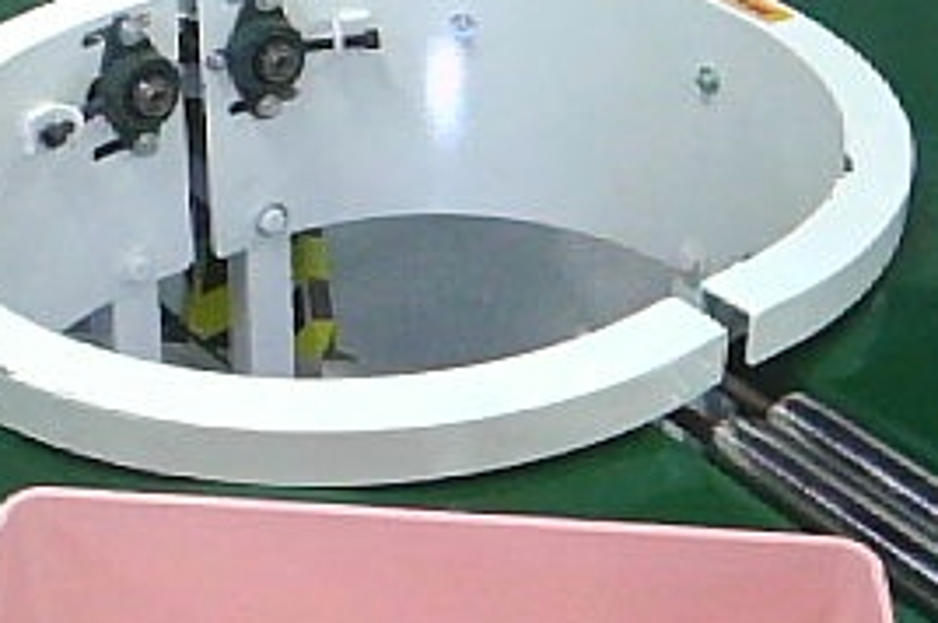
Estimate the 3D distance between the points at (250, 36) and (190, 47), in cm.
4.5
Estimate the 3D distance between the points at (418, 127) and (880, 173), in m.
0.46
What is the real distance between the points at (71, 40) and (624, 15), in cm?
40.0
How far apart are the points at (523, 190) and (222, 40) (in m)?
0.28
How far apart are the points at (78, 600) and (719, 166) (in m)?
0.70
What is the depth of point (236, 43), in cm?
126.6
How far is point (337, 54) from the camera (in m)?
1.32
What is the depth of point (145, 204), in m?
1.27
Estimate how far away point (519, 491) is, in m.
0.80
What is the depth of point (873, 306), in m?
0.93
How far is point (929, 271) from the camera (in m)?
0.97
